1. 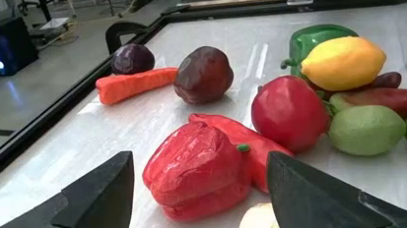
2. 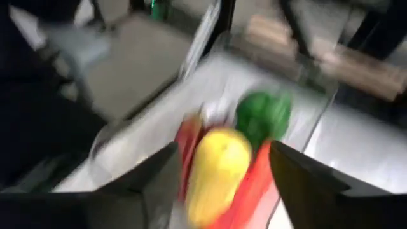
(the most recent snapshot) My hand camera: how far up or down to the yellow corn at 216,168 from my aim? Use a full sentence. For the arm to point straight at the yellow corn at 216,168, its up/down shift in the gripper's own frame is 0.057 m down.
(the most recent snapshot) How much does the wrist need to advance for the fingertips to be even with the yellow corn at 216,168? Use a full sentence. Counting only the direction the gripper points, the yellow corn at 216,168 is ahead of the jaw tips by 0.066 m.
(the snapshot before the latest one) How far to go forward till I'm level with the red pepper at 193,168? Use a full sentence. Looking down the gripper's axis, the fingertips are behind the red pepper at 193,168 by 0.108 m.
